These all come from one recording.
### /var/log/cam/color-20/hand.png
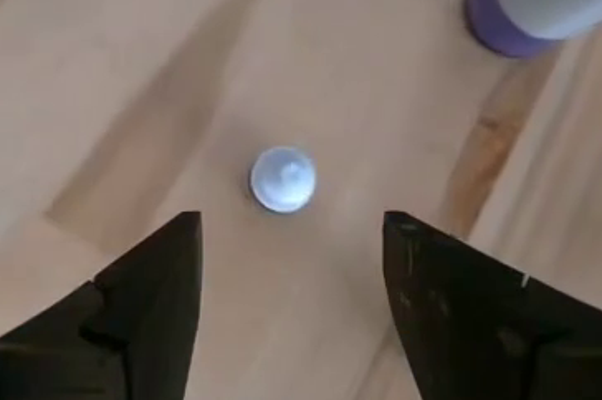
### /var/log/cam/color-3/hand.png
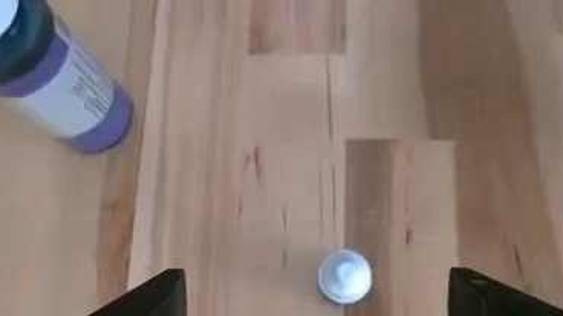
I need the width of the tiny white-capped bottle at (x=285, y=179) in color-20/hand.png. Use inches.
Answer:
0.7 inches.
